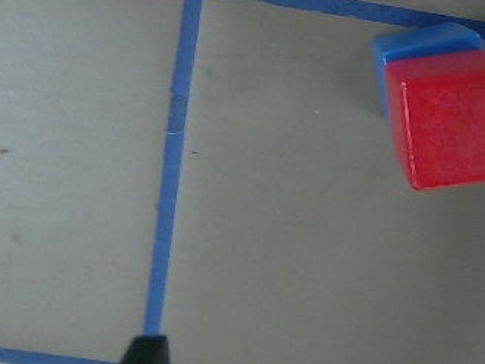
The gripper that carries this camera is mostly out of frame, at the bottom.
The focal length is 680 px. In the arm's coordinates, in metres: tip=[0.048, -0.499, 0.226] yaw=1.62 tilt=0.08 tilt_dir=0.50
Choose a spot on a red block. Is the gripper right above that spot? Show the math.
Red block: pixel (453, 101)
Going straight down, the gripper lands at: (329, 138)
Gap right in the picture ~ 0.049 m
Gap up in the picture ~ 0.037 m
Picture right, in the arm's axes = (cos(yaw), sin(yaw)) = (cos(1.62), sin(1.62)) = (-0.049, 0.999)
Picture up, in the arm's axes = (-sin(yaw), cos(yaw)) = (-0.999, -0.049)
Move = gap right * picture right + gap up * picture up = 0.049 * (-0.049, 0.999) + 0.037 * (-0.999, -0.049) = (-0.039, 0.047) m
Target = tip + move = (0.048, -0.499) + (-0.039, 0.047) = (0.009, -0.452) m
Distance to move = sqrt((-0.039)**2 + 0.047**2) = 0.061 m
Lined up (within 0.02 m)? 0.061 >= 0.02, so no
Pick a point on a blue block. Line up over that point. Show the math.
Blue block: pixel (446, 37)
Going straight down, the gripper lands at: (329, 138)
Gap right in the picture ~ 0.057 m
Gap up in the picture ~ 0.060 m
Picture right, in the arm's axes = (cos(yaw), sin(yaw)) = (cos(1.62), sin(1.62)) = (-0.049, 0.999)
Picture up, in the arm's axes = (-sin(yaw), cos(yaw)) = (-0.999, -0.049)
Move = gap right * picture right + gap up * picture up = 0.057 * (-0.049, 0.999) + 0.060 * (-0.999, -0.049) = (-0.063, 0.054) m
Target = tip + move = (0.048, -0.499) + (-0.063, 0.054) = (-0.015, -0.445) m
Distance to move = sqrt((-0.063)**2 + 0.054**2) = 0.083 m
Lined up already (within 0.02 m)? 0.083 >= 0.02, so no
